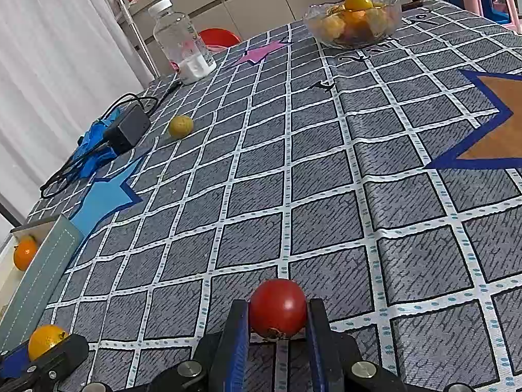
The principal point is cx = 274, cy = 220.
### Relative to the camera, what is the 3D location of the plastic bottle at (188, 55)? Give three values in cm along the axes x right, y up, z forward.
[-15.1, 28.7, 46.0]

